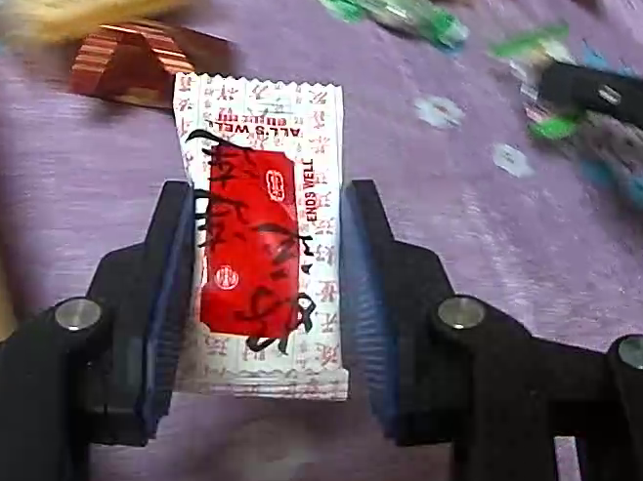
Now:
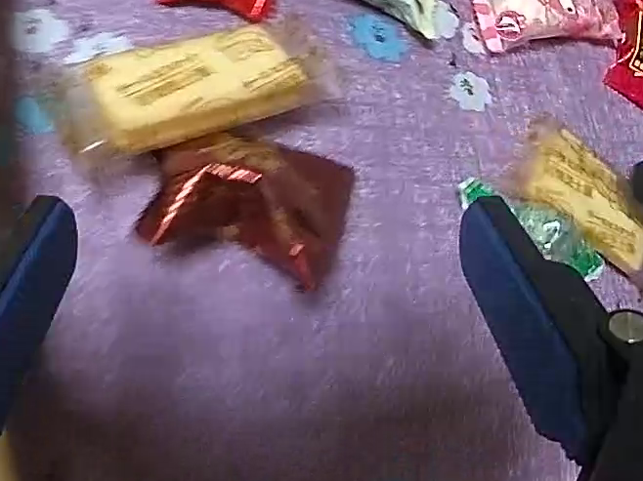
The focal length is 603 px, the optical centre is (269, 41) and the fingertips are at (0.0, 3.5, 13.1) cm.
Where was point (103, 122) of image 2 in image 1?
[37, 27]
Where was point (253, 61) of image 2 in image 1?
out of view
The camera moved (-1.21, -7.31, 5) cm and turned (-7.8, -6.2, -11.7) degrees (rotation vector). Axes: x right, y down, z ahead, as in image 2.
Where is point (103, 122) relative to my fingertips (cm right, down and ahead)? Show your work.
In image 1: (37, 27)
Lens distortion: small
Corrected for the turn = (37, 27) rotated by (7.8, 6.2, 11.7) degrees = (121, -93)
Parallax in y = -93 - 122 = -215 px
Pixels from centre = -93 - 41 = -134 px
Depth = (focal length × move down - pixels from centre × move ahead) / parallax = (603 × (-7.31) - (-134) × 5) / (-215) = (-4407.93 - (-670)) / (-215) = -3737.93 / (-215) = 17.4 cm
Right of the camera ≈ -5.0 cm
Down from the camera ≈ 2.4 cm
Offset = (right, down, depth) - fingertips = (-5.0, 2.4, 17.4) - (0.0, 3.5, 13.1) = (-5.0, -1.1, 4.3) cm
If I closed now, would that point be between the fingertips? no
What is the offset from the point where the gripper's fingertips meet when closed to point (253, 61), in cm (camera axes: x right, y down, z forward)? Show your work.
In image 1: out of view, so can't triangulate
Depth by eye ≈ 19.1 cm
Right of the camera = (x - centre x) × depth / focal length = (253 - 269) × 19.1 / 603 = -0.5 cm
Down from the camera = (y - centre y) × depth / focal length = (61 - 41) × 19.1 / 603 = 0.6 cm
Offset = (right, down, depth) - fingertips = (-0.5, 0.6, 19.1) - (0.0, 3.5, 13.1) = (-0.5, -2.9, 6.0) cm
If I closed now, would that point be between the fingertips? no
